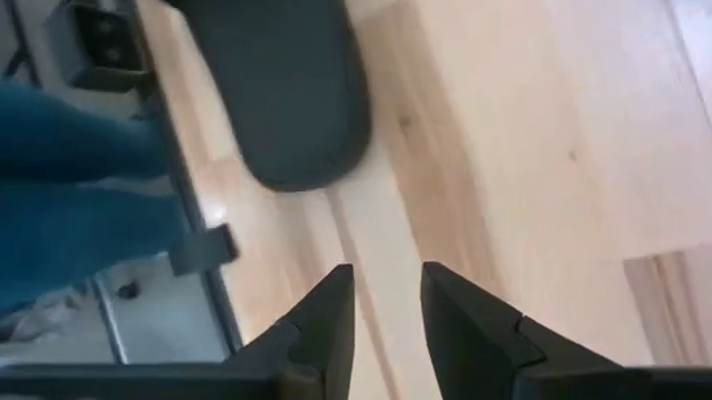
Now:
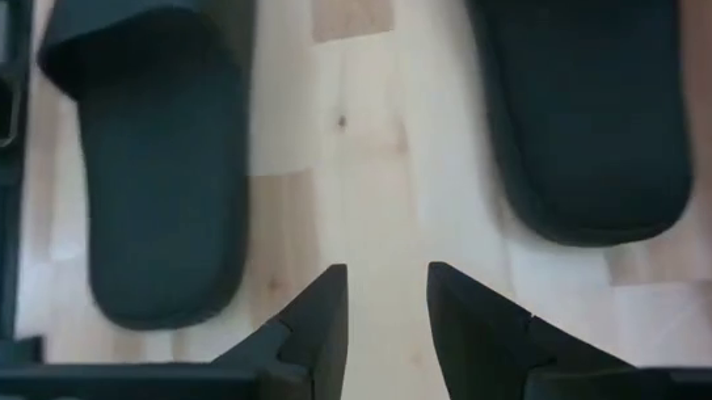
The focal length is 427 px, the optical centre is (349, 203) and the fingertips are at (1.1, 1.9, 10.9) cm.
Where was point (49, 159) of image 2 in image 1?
[178, 76]
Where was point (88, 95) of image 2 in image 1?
out of view
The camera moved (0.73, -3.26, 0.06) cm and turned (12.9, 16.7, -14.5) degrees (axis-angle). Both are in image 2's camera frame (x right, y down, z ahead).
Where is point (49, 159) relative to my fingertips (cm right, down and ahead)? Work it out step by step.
Same point in image 1: (178, 76)
Lens distortion: small
Corrected for the turn = (178, 76) rotated by (-12.9, -16.7, 14.5) degrees = (58, 104)
Disparity in y = 104 − 159 = -55 px
Pixels from centre = 104 − 203 = -99 px
Depth = (focal length × move down − pixels from centre × move ahead) / disparity = (427 × (-3.26) − (-99) × 0.06) / (-55) = (-1392.02 − (-5.94)) / (-55) = -1386.08 / (-55) = 25.2 cm
Right of the camera ≈ -18.0 cm
Down from the camera ≈ -2.7 cm
From the fingertips = (right, down, depth) − fingertips = (-18.0, -2.7, 25.2) − (1.1, 1.9, 10.9) = (-19.1, -4.6, 14.3) cm
Would the fingertips close on that exact spot? no
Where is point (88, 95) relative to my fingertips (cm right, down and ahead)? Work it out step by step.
Same point in image 1: out of view, so can't triangulate
Depth ≈ 21.3 cm
Right of the camera ≈ -13.2 cm
Down from the camera ≈ -5.5 cm
From the fingertips = (right, down, depth) − fingertips = (-13.2, -5.5, 21.3) − (1.1, 1.9, 10.9) = (-14.3, -7.4, 10.4) cm
Would the fingertips close on that exact spot? no
